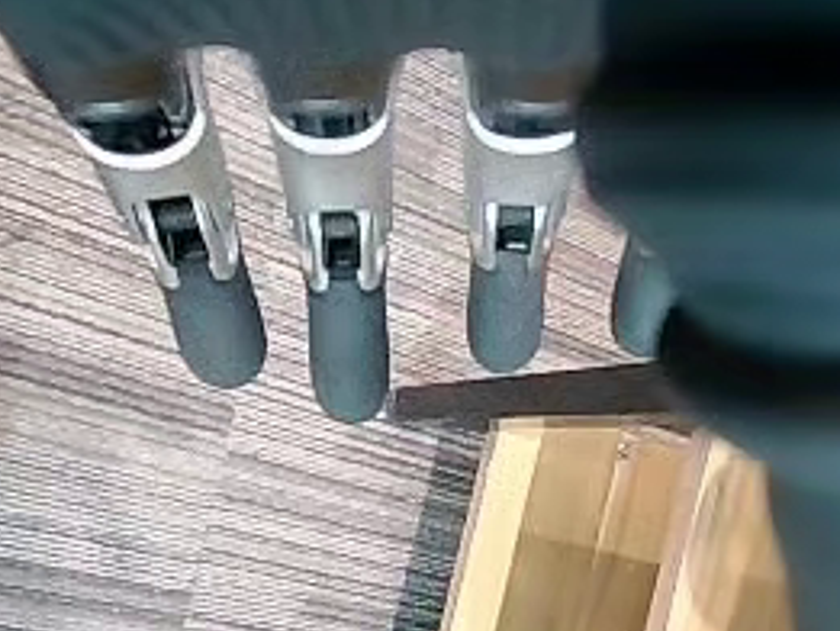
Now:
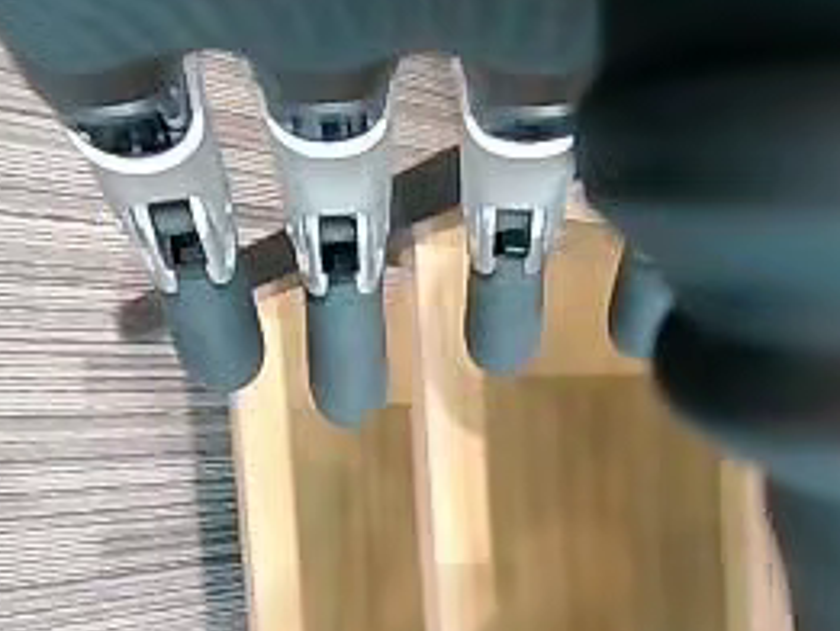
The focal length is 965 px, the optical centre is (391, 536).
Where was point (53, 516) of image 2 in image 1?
[270, 564]
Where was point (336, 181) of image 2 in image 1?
on the gripper
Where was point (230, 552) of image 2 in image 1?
out of view
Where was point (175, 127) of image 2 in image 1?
on the gripper
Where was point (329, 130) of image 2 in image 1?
on the gripper
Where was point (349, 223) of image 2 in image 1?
on the gripper
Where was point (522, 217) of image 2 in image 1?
on the gripper
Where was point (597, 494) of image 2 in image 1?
out of view
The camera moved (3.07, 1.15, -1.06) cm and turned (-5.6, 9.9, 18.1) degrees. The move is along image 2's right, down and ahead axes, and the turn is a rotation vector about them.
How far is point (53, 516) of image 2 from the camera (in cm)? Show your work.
In image 1: (270, 564)
Lens distortion: small
With the camera's turn undone = (270, 564) rotated by (5.6, -9.9, -18.1) degrees = (98, 535)
Shift in x = 98 - 53 = 45 px
Pixels from centre = 98 - 391 = -293 px
Depth = (focal length * move right - pixels from centre * move ahead) / shift = (965 * 3.07 - (-293) * (-1.06)) / 45 = (2962.55 - 310.58) / 45 = 2651.97 / 45 = 58.9 cm
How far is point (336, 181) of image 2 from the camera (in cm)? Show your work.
In image 1: it moves with the camera, so can't triangulate
Estimated depth ≈ 13.4 cm
